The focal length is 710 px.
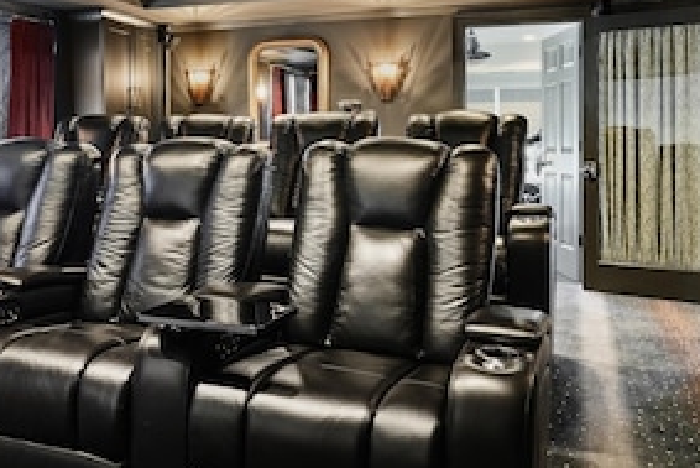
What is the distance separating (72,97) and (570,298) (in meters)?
4.54

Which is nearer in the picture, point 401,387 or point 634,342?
point 401,387

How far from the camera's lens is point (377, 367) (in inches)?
81.8

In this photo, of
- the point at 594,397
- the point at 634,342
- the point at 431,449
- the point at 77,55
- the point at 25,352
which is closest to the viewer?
the point at 431,449

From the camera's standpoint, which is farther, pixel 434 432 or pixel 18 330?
pixel 18 330

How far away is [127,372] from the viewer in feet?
6.58

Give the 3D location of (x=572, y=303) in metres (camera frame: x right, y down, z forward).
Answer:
(1.62, 0.49, 5.49)

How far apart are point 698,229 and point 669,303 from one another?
585 millimetres

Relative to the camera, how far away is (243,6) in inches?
237

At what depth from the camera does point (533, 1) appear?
233 inches

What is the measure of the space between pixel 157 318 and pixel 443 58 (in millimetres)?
5025

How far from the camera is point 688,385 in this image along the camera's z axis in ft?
12.1

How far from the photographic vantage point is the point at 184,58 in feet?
23.0

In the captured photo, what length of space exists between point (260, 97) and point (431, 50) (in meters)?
1.95

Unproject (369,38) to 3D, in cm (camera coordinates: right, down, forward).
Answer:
(16, -183, 649)

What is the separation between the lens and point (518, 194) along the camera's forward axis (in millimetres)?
4312

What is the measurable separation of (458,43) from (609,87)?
1344 mm

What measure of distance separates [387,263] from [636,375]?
2.08m

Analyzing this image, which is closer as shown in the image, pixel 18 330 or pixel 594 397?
pixel 18 330

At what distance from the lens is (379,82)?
6429 millimetres

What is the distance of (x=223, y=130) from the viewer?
17.9 ft

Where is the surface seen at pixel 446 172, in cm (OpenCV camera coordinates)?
(30, -21, 234)

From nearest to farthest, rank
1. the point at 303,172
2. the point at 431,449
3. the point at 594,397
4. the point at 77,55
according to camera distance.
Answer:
the point at 431,449, the point at 303,172, the point at 594,397, the point at 77,55
